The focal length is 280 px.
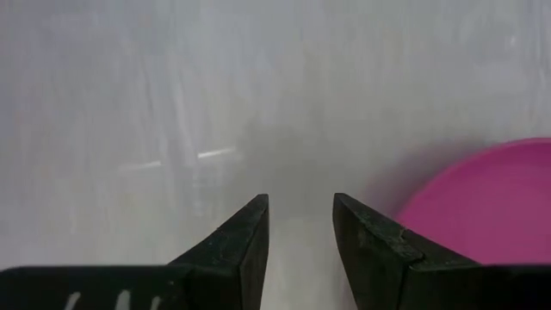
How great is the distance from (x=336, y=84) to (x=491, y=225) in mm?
142

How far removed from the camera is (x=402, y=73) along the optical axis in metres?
0.175

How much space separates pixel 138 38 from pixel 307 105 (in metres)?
0.107

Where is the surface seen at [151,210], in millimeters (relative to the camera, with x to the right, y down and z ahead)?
(-77, 32, 169)

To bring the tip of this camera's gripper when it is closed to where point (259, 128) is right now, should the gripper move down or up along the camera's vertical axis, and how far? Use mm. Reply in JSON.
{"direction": "up", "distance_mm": 37}

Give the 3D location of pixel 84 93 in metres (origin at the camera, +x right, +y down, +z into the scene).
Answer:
(-0.112, -0.037, 0.160)

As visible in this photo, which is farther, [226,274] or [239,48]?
[239,48]

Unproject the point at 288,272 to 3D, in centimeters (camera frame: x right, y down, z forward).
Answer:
(0.7, 7.4, 18.0)

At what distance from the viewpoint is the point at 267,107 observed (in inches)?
6.70

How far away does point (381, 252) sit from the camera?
66 millimetres

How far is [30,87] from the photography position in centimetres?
15.7

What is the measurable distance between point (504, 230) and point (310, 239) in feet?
0.437

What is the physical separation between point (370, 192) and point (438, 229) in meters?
0.053

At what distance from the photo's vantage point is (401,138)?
0.179 metres

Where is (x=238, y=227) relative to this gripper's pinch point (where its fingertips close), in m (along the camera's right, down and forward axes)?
(-0.020, -0.001, -0.036)

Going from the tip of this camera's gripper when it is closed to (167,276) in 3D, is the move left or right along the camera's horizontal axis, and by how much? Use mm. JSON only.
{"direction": "left", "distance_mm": 24}

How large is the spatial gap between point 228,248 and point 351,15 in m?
0.162

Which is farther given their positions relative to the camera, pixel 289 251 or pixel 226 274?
pixel 289 251

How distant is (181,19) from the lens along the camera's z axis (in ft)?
0.531

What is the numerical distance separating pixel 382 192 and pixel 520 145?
8.5cm

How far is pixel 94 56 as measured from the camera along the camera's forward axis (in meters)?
0.159

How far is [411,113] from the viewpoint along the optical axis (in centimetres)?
17.8

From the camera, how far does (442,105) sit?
0.586 feet

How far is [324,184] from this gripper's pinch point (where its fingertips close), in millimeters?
70
